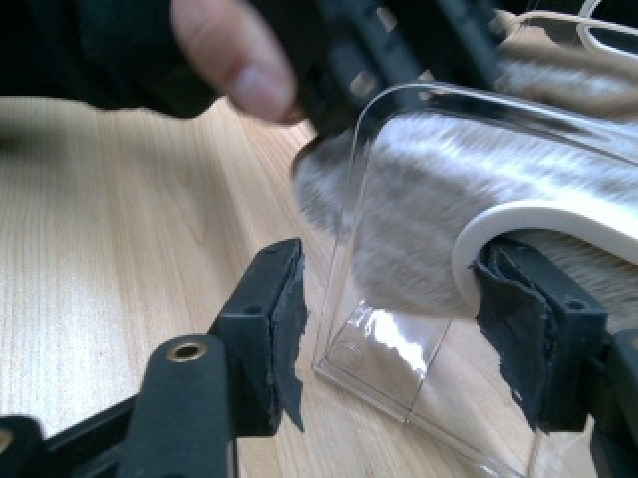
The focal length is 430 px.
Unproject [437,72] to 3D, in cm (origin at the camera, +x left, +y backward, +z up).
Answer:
(-3.9, -14.0, 5.5)

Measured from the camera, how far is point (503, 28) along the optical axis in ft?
0.46

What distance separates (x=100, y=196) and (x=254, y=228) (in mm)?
88

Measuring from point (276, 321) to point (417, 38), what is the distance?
10.9cm

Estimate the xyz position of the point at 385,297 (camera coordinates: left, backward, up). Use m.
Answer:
(-0.023, -0.144, -0.020)

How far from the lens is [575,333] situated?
2.62 inches

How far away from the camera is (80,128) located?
29.6 cm

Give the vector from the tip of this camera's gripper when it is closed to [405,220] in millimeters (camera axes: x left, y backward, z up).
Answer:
(-6, -13, 12)

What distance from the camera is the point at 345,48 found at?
11.1 cm

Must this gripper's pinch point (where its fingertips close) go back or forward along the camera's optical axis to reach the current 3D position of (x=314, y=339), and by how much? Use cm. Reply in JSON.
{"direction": "forward", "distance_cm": 9.5}

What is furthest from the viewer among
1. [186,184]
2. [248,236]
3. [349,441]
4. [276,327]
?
[186,184]

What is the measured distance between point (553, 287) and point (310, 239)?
0.597 feet

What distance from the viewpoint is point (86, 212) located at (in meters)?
0.25

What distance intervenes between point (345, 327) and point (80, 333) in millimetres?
118

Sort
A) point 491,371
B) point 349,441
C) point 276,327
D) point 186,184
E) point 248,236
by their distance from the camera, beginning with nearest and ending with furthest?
point 276,327, point 349,441, point 491,371, point 248,236, point 186,184

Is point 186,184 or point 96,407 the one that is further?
point 186,184

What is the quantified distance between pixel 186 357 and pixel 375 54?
0.09 metres

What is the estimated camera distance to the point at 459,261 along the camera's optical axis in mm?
99

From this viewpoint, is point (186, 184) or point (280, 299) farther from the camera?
point (186, 184)

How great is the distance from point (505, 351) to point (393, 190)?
0.05m

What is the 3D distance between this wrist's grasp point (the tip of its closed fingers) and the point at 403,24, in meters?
0.08

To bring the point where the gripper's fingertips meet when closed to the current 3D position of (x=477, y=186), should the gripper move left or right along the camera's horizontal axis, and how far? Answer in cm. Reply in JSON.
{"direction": "right", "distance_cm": 2.2}

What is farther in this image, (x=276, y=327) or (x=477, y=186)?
(x=477, y=186)

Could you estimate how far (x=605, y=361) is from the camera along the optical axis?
0.220 ft

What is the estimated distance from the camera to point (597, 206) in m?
0.08

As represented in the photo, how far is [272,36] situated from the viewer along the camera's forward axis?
119mm

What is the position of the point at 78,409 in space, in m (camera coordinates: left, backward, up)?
(0.093, -0.177, -0.067)
